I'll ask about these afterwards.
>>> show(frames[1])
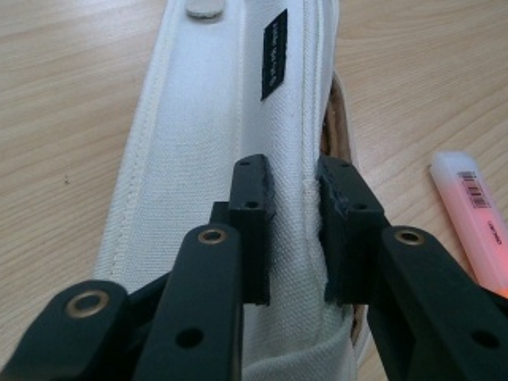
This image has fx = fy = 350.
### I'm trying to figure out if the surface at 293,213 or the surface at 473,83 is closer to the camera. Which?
the surface at 293,213

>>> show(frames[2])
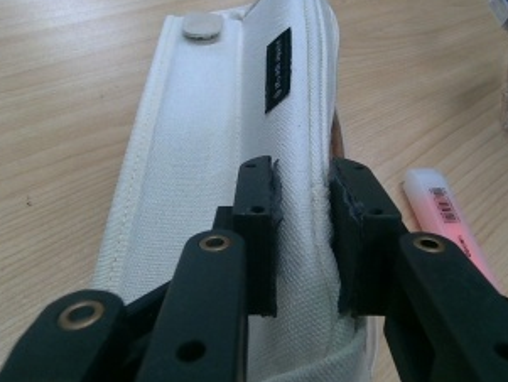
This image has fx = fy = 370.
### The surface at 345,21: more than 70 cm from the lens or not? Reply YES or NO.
NO

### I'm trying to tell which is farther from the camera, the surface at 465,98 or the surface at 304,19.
the surface at 465,98

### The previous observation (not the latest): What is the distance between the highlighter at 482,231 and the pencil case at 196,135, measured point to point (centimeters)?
15.9 cm

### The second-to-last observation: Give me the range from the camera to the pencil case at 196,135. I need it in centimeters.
19.6 cm

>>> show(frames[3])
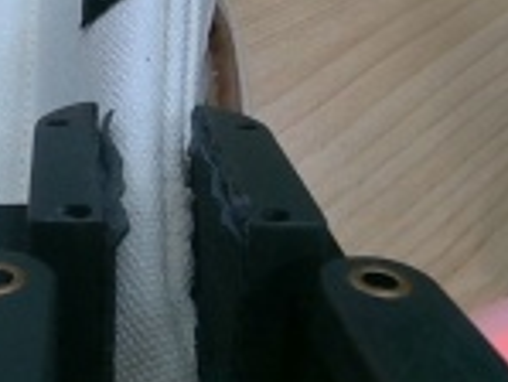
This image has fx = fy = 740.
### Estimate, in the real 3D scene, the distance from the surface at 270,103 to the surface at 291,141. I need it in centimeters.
1.5 cm

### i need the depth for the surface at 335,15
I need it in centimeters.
27.7 cm

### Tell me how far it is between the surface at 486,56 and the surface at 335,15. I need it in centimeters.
5.8 cm

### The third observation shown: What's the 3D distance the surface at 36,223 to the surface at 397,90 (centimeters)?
20.1 cm

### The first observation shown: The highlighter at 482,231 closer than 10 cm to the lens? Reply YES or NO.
NO

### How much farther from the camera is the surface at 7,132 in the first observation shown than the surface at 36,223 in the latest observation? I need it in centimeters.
11.6 cm

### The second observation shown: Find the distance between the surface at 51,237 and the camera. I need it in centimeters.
17.7 cm

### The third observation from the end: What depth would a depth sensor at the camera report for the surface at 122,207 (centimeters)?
17.5 cm

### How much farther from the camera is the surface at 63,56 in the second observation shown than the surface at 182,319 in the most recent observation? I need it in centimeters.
14.4 cm

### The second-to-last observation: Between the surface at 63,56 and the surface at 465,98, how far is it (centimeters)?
29.2 cm

